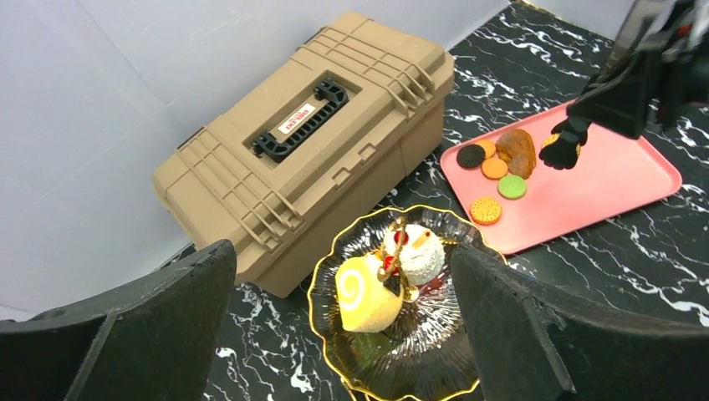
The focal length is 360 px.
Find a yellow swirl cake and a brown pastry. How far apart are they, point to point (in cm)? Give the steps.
Yellow swirl cake: pixel (370, 307), depth: about 27.9 cm
Brown pastry: pixel (515, 150), depth: about 61.0 cm
Difference in the image plane: about 31.6 cm
Depth difference = 61.0 - 27.9 = 33.1 cm
Distance = sqrt(difference in the image plane^2 + depth difference^2) = sqrt(31.6^2 + 33.1^2) = 45.8 cm
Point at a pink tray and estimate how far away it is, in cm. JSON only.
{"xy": [624, 177], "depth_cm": 55.7}
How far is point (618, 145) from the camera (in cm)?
58.6
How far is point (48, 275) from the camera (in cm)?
60.3
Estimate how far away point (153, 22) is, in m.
0.491
